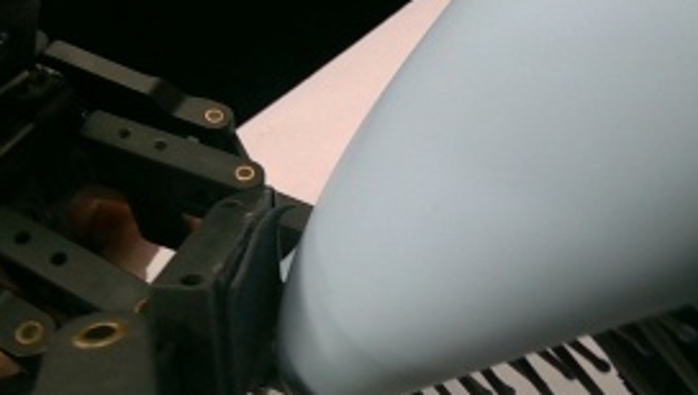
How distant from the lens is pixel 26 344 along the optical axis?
0.358ft

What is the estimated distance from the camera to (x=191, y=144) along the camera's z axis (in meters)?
0.145

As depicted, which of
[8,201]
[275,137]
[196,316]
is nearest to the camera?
[196,316]

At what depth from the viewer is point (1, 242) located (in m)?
0.120

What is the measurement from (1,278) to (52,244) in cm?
1.6

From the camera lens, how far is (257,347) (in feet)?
0.360

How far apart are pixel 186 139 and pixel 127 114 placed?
0.021m

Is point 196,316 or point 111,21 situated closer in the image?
point 196,316

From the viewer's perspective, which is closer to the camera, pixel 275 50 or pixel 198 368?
pixel 198 368

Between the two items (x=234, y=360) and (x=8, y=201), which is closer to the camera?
(x=234, y=360)

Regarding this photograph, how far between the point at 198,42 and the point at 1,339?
105.6 centimetres

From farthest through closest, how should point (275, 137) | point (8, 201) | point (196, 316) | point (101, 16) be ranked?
point (101, 16), point (275, 137), point (8, 201), point (196, 316)

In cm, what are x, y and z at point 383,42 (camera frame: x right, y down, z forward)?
(3.3, -14.5, 52.5)

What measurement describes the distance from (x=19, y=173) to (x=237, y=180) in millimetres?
49

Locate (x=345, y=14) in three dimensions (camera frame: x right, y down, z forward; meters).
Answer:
(-0.005, -0.369, 1.137)

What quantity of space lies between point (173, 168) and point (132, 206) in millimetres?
31

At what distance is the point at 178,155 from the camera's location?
142 millimetres

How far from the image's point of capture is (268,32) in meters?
1.112

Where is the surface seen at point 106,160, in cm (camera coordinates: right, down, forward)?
(-6.2, -0.9, 14.8)

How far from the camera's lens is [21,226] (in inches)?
4.86

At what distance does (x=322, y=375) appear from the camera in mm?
99

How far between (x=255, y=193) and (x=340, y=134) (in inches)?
10.92

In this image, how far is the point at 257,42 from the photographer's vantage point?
1.115 meters
